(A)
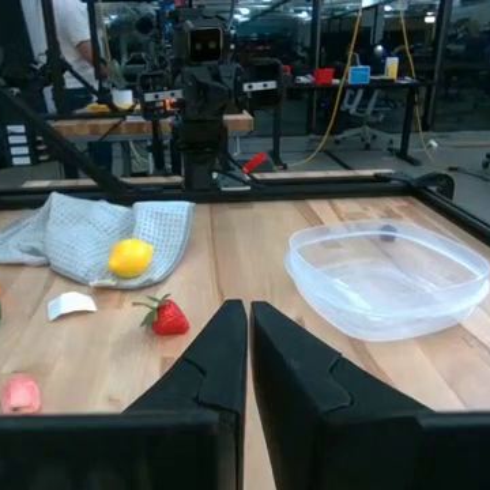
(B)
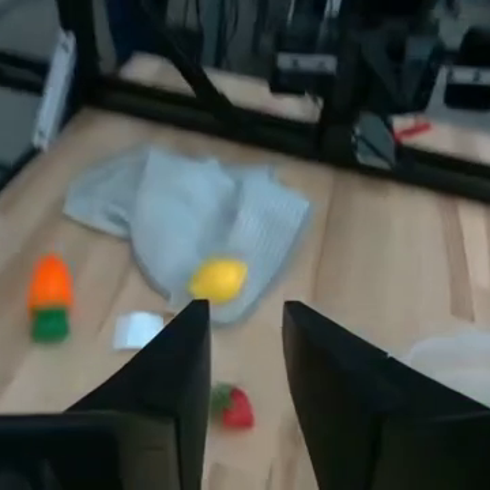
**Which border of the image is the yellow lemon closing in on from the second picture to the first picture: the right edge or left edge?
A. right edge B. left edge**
B

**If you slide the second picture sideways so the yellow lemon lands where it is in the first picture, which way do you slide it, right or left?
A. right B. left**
B

